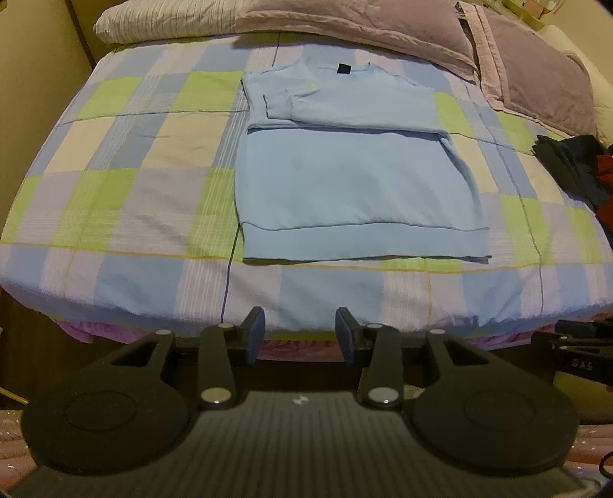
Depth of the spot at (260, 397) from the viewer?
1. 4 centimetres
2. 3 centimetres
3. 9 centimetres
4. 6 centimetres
4
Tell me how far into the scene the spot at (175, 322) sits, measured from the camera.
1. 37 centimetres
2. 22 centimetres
1
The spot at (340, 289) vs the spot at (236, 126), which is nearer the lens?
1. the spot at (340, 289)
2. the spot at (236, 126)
1
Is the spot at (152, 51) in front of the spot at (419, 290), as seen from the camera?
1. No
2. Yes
1
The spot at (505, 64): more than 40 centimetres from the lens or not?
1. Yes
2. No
1
